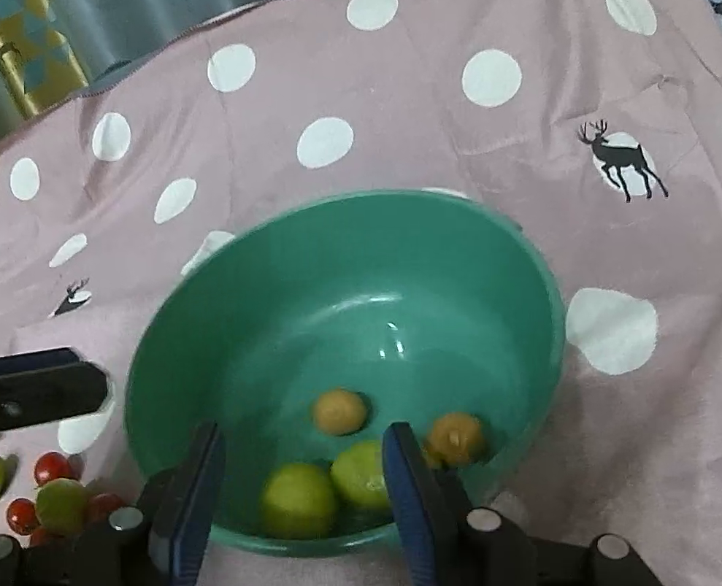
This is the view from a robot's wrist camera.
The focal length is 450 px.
distance from camera to the bowl at pixel [173, 348]?
(a) 0.236 metres
(b) 0.144 metres
(a) 0.236 metres
Estimate how far from the lens the surface at [205, 462] is.
(a) 0.202 metres
(b) 0.094 metres
(b) 0.094 metres
Can you tell if the surface at [438, 490] is closer to the camera than the surface at [302, 583]?
(a) Yes
(b) No
(a) Yes
how much further is the surface at [129, 104] than the surface at [242, 279] from the cam
(a) 0.079 metres
(b) 0.266 metres
(c) 0.145 metres
(d) 0.043 metres
(b) 0.266 metres
Which is further into the scene, the surface at [16, 120] or the surface at [630, 387]?
(a) the surface at [16, 120]
(b) the surface at [630, 387]
(a) the surface at [16, 120]
